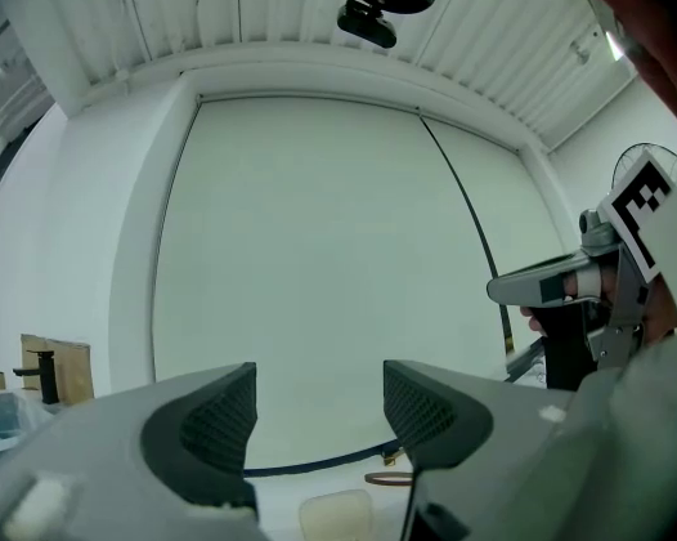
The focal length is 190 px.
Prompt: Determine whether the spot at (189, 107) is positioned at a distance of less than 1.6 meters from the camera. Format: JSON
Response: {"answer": true}

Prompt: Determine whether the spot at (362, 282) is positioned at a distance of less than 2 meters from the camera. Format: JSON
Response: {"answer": true}

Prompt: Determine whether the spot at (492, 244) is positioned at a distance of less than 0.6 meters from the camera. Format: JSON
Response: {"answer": false}

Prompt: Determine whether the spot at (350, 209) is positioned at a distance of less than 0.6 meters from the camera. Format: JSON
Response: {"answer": false}

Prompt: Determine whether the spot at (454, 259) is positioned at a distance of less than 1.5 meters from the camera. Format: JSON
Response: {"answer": true}

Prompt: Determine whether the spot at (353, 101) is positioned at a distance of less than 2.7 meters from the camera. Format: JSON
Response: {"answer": true}

